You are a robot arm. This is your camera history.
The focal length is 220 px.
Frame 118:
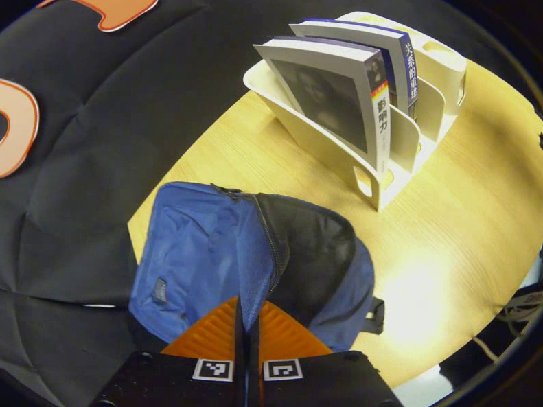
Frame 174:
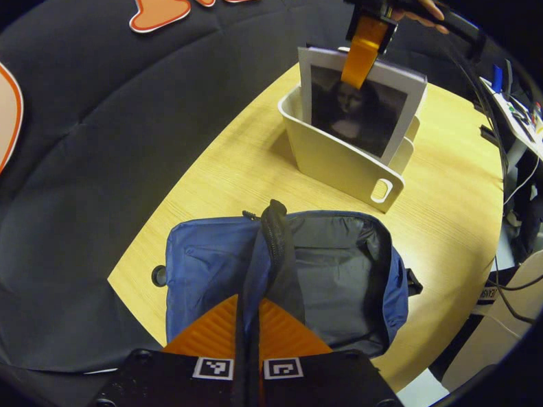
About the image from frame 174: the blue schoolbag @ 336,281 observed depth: 12.5 in.
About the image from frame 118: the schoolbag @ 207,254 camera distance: 12.9 in.
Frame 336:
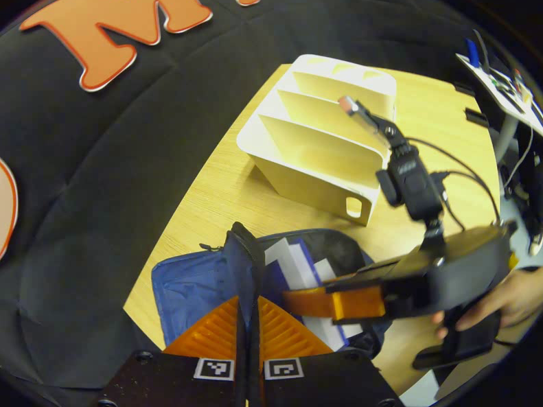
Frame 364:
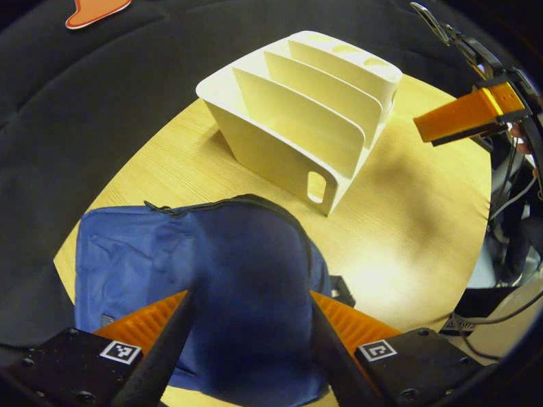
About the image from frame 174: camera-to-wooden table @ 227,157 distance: 21.1 in.
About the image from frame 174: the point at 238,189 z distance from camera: 19.3 in.
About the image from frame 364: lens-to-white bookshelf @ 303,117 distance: 12.6 in.
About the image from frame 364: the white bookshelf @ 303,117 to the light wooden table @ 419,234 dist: 12.0 in.
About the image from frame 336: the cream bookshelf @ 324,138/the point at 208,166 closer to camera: The cream bookshelf @ 324,138.
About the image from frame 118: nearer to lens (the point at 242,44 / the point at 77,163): The point at 77,163.
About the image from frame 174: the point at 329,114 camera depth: 12.4 in.
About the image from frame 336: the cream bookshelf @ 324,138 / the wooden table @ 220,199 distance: 12.3 in.
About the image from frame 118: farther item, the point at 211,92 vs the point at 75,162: The point at 211,92.
